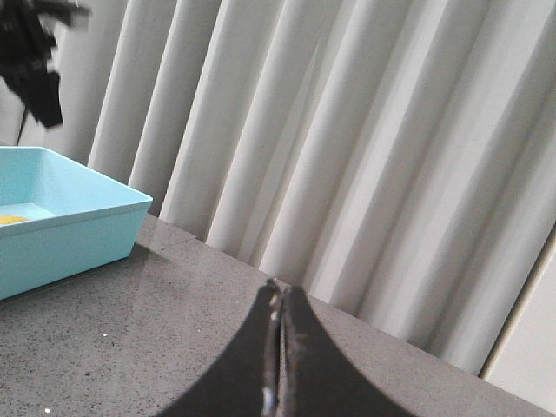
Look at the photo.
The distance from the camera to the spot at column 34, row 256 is 19.4in.
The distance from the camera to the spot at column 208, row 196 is 34.8in.
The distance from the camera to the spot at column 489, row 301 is 27.1in.
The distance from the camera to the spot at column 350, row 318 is 29.4in.
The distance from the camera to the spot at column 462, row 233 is 27.2in.
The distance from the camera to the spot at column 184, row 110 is 35.1in.
